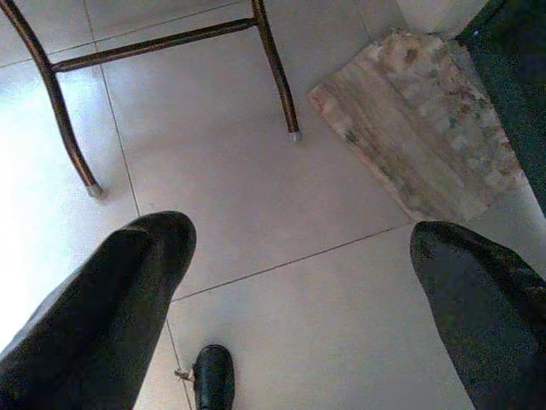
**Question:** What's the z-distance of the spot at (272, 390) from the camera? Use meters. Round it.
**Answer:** From the viewpoint of this photo, the spot at (272, 390) is 0.58 m away.

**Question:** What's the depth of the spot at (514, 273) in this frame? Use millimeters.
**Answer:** Seen from the camera, the spot at (514, 273) lies at a depth of 67 mm.

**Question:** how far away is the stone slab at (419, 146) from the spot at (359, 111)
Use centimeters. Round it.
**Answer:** Measured point to point, the spot at (359, 111) and the stone slab at (419, 146) are 14 cm apart.

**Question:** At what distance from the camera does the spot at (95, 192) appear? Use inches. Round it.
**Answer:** The camera sees the spot at (95, 192) at a depth of 24 in.

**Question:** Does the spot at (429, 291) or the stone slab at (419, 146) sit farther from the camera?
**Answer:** In this photo, of the spot at (429, 291) and the stone slab at (419, 146), the more distant one is the stone slab at (419, 146).

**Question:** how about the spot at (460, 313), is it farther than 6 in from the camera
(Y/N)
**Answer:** N.

